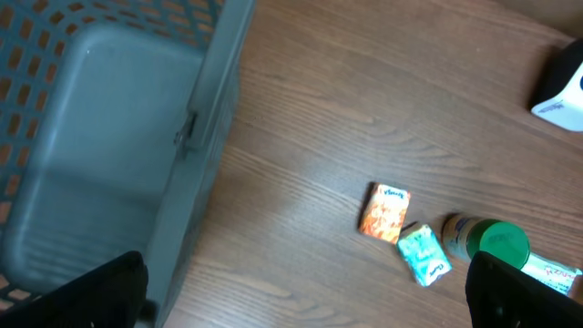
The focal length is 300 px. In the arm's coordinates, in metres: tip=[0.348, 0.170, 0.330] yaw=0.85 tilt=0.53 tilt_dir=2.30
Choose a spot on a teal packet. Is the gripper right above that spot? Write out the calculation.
Teal packet: pixel (417, 244)
Spot straight below the gripper: (274, 203)
Gap right in the image ≈ 0.200 m
Gap up in the image ≈ -0.055 m
Image right, in the arm's axes = (cos(yaw), sin(yaw)) = (cos(0.85), sin(0.85)) = (0.660, 0.751)
Image up, in the arm's axes = (-sin(yaw), cos(yaw)) = (-0.751, 0.660)
Move = gap right * image right + gap up * image up = 0.200 * (0.660, 0.751) + (-0.055) * (-0.751, 0.660) = (0.173, 0.114) m
Goal = tip + move = (0.348, 0.170) + (0.173, 0.114) = (0.521, 0.284) m
Length of the move = sqrt(0.173^2 + 0.114^2) = 0.207 m
Lined up (within 0.02 m)? 0.207 >= 0.02, so no
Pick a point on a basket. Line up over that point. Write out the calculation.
Basket: pixel (120, 72)
Spot straight below the gripper: (274, 203)
Gap right in the image ≈ -0.211 m
Gap up in the image ≈ 0.175 m
Image right, in the arm's axes = (cos(yaw), sin(yaw)) = (cos(0.85), sin(0.85)) = (0.660, 0.751)
Image up, in the arm's axes = (-sin(yaw), cos(yaw)) = (-0.751, 0.660)
Move = gap right * image right + gap up * image up = -0.211 * (0.660, 0.751) + 0.175 * (-0.751, 0.660) = (-0.271, -0.043) m
Goal = tip + move = (0.348, 0.170) + (-0.271, -0.043) = (0.077, 0.127) m
Length of the move = sqrt((-0.271)^2 + (-0.043)^2) = 0.274 m
Lined up to begin with (within 0.02 m)? 0.274 >= 0.02, so no
